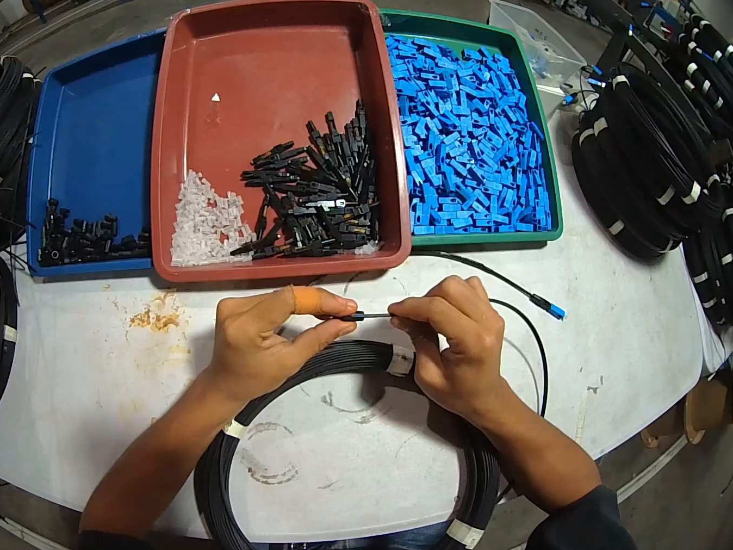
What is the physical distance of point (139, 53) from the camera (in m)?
0.29

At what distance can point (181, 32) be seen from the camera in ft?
0.93

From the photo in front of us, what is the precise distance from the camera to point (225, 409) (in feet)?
0.78

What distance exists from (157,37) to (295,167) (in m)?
0.27

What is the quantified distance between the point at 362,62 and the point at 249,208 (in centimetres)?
23.4

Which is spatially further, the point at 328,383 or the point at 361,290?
the point at 361,290

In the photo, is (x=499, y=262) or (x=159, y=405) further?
(x=499, y=262)

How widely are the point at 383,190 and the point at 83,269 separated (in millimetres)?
375

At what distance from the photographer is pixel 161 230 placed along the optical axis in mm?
293

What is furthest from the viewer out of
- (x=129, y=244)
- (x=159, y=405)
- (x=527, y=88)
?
(x=527, y=88)

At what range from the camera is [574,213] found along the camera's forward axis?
444 millimetres

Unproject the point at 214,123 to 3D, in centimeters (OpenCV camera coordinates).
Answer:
(-17.5, -18.1, 33.8)

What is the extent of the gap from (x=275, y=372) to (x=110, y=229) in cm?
28.4

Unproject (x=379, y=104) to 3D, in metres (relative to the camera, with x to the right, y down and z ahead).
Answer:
(0.022, -0.202, 0.365)

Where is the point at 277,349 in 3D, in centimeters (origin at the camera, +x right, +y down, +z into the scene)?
(-6.5, 5.6, 23.8)

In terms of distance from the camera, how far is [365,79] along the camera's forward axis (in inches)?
14.32

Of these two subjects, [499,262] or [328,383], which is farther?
[499,262]

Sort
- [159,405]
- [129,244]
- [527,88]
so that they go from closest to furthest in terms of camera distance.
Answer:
[159,405]
[129,244]
[527,88]

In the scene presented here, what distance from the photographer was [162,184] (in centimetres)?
28.9

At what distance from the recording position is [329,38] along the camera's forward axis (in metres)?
0.36

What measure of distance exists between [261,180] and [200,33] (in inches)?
9.22

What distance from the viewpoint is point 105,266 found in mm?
301

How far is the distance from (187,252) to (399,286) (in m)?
0.23
